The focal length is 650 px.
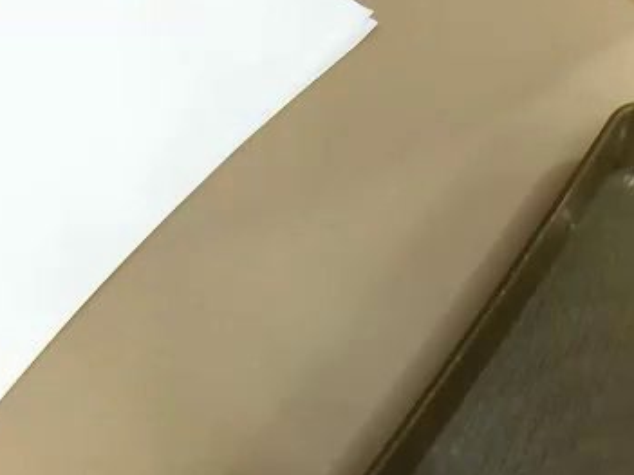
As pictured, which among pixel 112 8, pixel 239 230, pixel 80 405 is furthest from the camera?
pixel 112 8

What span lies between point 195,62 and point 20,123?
84 mm

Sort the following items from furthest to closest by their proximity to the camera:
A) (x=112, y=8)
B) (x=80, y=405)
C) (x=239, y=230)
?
1. (x=112, y=8)
2. (x=239, y=230)
3. (x=80, y=405)

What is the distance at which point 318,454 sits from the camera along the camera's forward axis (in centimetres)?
24.1

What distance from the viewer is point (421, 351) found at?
0.845ft

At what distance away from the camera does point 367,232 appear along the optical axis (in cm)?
27.1

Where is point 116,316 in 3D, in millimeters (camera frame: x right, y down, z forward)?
(-80, 30, 250)

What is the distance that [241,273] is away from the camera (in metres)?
0.260

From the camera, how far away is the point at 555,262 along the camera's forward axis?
26.8 cm

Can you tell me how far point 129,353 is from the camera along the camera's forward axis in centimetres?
24.6

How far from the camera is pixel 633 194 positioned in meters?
0.285

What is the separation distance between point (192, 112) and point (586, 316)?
0.192 m

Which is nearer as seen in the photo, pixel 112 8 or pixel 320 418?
pixel 320 418

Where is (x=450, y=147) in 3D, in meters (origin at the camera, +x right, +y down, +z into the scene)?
(0.059, -0.041, 0.287)

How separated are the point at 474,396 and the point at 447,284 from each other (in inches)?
1.89

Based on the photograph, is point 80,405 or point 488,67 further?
point 488,67

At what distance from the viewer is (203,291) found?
0.842 feet

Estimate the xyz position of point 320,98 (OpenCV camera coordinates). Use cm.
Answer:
(0.1, -6.2, 28.8)

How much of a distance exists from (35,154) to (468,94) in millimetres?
197

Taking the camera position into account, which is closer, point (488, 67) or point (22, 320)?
point (22, 320)

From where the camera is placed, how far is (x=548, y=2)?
1.056ft

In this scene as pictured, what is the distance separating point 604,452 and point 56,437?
0.740 ft

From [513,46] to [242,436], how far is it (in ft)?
0.738
